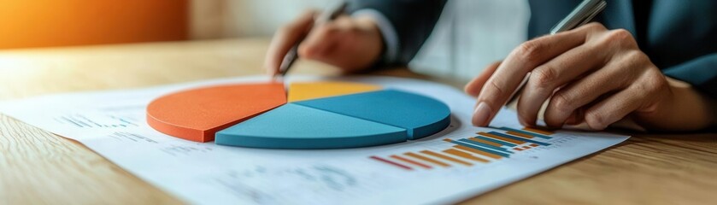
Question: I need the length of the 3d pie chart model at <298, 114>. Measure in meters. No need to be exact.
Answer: around 0.19 meters

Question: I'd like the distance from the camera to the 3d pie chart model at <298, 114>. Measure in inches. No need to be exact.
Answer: around 27 inches

